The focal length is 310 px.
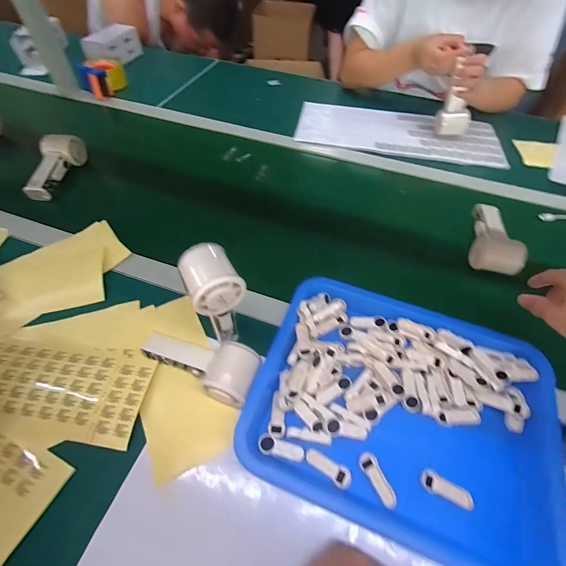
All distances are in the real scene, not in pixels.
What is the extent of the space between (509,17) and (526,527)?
39.75 inches

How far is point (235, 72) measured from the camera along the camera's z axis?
930 mm

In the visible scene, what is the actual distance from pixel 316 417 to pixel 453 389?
0.175 meters

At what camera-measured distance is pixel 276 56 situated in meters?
2.254

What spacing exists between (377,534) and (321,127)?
0.788 m

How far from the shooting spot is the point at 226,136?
0.710m

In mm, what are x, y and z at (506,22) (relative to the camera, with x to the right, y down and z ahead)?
(532, -618, 745)

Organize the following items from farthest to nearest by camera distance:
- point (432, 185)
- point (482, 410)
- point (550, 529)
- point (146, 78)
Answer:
1. point (146, 78)
2. point (432, 185)
3. point (482, 410)
4. point (550, 529)

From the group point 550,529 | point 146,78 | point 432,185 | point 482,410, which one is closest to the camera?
point 550,529

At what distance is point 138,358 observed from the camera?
1.342 feet

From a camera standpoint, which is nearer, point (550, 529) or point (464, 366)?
point (550, 529)

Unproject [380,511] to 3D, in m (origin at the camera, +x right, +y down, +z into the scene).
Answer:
(0.099, 0.233, 0.320)

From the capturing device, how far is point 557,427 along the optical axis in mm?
347

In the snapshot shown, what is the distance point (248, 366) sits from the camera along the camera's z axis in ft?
1.241

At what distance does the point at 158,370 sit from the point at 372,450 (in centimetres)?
27.3

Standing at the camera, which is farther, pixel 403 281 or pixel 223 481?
pixel 403 281

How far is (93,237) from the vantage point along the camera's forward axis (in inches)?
20.03

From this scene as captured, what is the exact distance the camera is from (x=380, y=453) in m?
0.349

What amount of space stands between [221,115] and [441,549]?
1075 mm

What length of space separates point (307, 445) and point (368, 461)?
6.9cm

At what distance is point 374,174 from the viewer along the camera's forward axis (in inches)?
26.76

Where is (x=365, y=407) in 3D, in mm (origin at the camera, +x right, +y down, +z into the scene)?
(97, 147, 371)

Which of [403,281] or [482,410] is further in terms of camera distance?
[403,281]
